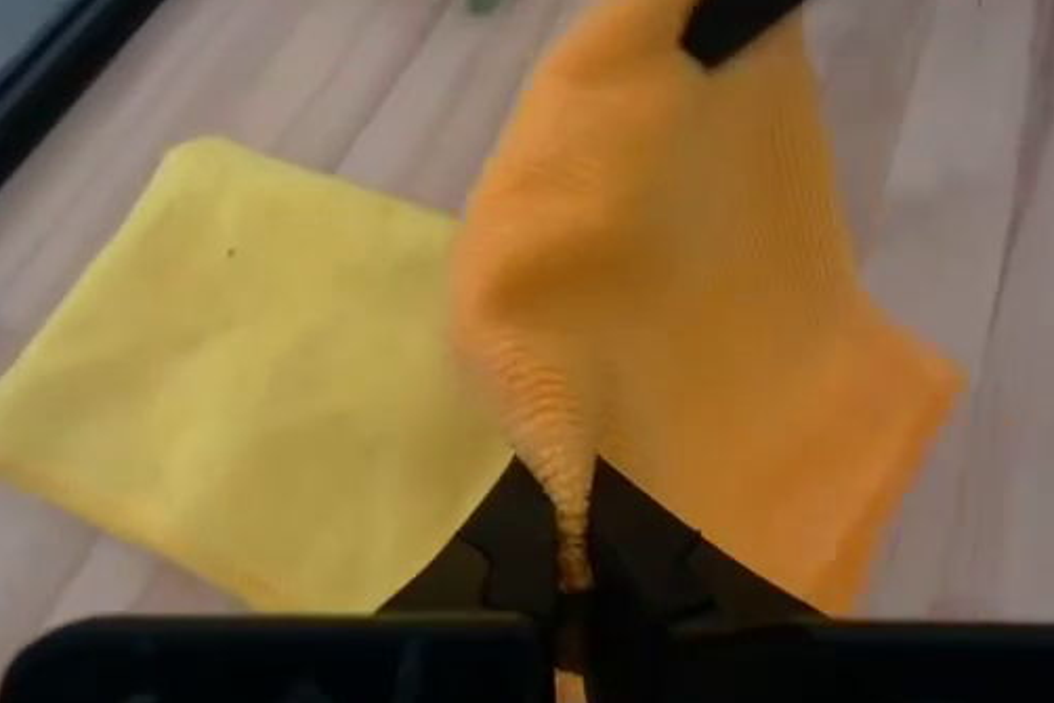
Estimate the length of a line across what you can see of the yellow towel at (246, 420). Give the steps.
True size ≈ 14.7 cm
Edge pixels: (176, 562), (360, 189)
Apparent size = √((360 − 176)² + (562 − 189)²) = 416 px
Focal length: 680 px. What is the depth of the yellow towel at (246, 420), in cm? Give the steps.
Distance from the camera = focal length × true size ÷ apparent size = 680 × 14.7 ÷ 416 = 24.0 cm
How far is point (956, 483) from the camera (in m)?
0.22
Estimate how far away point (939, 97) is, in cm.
28.4
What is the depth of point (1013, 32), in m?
0.30
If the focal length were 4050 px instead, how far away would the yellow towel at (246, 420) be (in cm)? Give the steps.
Distance from the camera = focal length × true size ÷ apparent size = 4050 × 14.7 ÷ 416 = 143.1 cm
